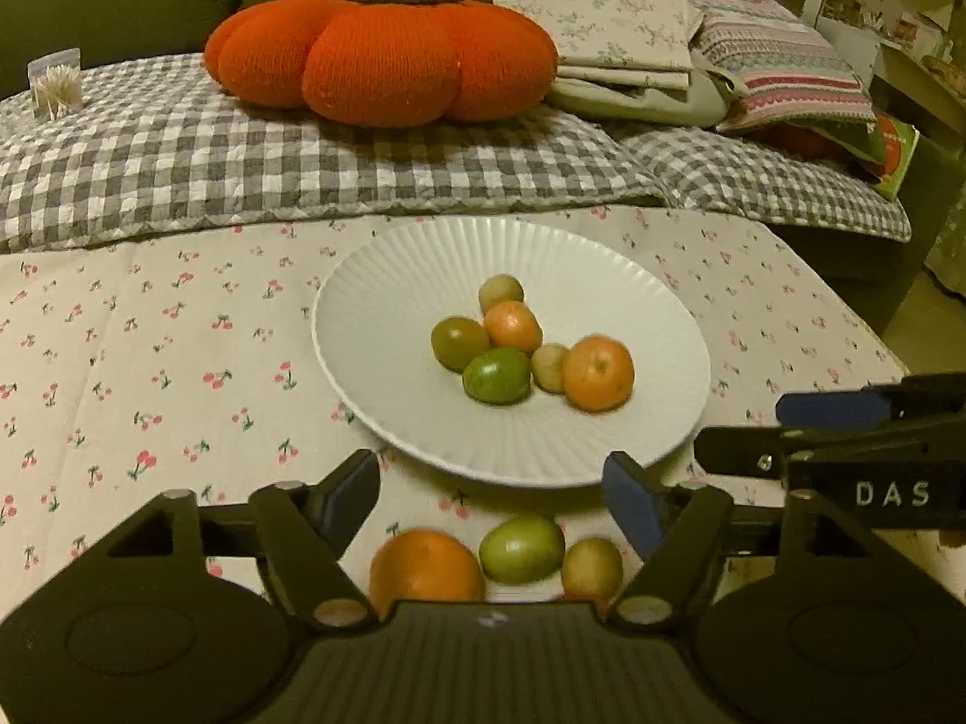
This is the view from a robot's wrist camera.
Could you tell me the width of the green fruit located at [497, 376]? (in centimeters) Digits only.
3.5

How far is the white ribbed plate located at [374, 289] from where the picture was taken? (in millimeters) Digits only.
287

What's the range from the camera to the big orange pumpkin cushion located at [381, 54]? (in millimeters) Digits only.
354

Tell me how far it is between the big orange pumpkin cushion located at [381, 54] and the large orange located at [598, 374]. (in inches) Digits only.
11.7

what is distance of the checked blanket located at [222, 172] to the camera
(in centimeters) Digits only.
35.4

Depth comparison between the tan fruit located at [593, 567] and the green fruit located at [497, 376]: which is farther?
green fruit

